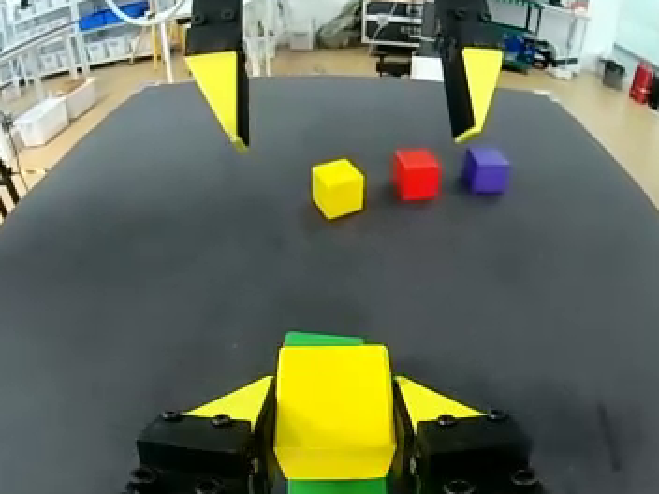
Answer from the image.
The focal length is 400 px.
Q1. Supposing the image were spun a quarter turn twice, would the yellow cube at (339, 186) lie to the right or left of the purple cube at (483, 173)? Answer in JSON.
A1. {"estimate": "right"}

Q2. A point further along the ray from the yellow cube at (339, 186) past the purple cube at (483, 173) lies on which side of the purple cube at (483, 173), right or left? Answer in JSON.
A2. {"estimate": "right"}

